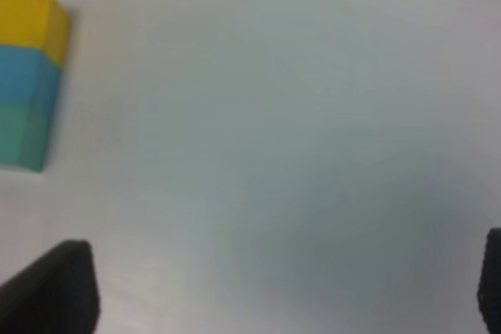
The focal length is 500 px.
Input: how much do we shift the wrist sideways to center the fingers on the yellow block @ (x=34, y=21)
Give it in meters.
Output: 0.163 m to the left.
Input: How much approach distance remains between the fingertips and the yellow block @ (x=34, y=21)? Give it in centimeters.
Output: 25.8 cm.
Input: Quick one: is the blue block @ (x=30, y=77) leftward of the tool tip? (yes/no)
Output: Yes.
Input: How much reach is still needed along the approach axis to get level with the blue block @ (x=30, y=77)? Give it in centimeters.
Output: 23.5 cm.
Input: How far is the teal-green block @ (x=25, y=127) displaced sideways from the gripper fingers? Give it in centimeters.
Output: 16.3 cm to the left.
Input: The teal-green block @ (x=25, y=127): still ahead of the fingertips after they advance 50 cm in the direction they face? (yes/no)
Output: No.
